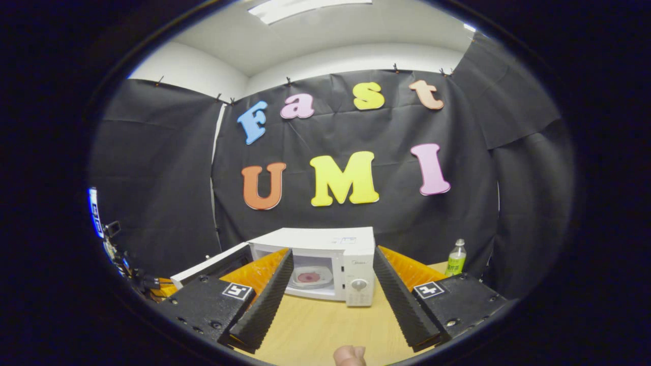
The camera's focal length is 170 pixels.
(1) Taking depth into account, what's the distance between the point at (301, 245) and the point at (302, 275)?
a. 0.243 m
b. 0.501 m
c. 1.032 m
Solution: a
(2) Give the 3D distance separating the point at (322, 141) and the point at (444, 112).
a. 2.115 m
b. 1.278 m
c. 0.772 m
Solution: c
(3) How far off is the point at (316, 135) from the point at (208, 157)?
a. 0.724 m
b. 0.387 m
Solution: a
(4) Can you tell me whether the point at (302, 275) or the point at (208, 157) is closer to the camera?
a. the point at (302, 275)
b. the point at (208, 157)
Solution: a
